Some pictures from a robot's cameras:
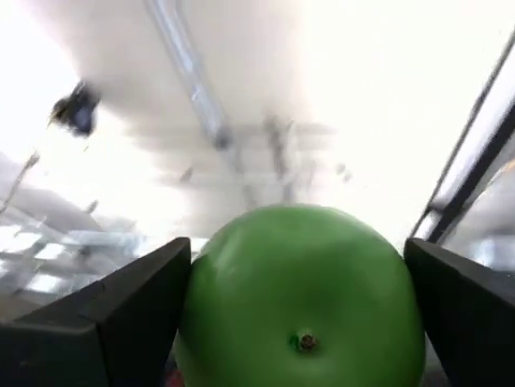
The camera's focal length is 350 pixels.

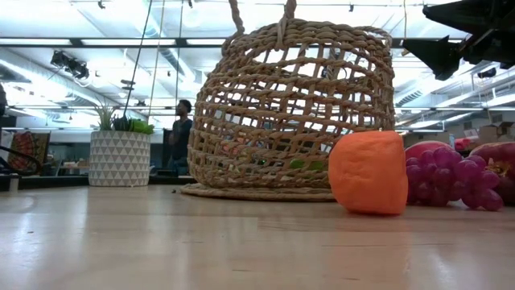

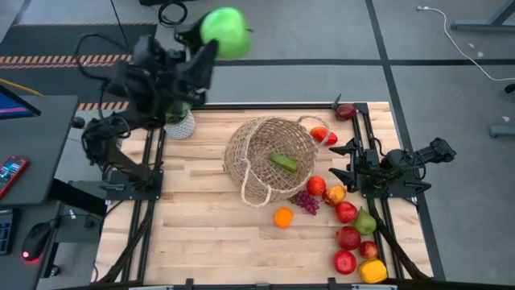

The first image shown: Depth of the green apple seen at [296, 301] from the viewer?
0.3 feet.
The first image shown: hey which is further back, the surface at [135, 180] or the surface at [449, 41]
The surface at [135, 180].
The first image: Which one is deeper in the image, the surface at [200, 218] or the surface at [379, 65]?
The surface at [200, 218].
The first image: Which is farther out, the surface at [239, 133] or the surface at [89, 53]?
The surface at [239, 133].
